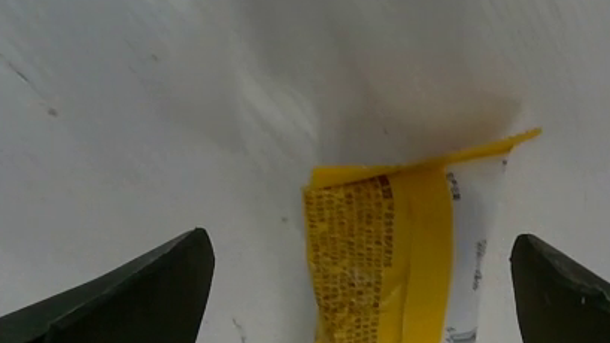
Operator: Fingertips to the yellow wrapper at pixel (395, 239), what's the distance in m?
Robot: Roughly 0.010 m.
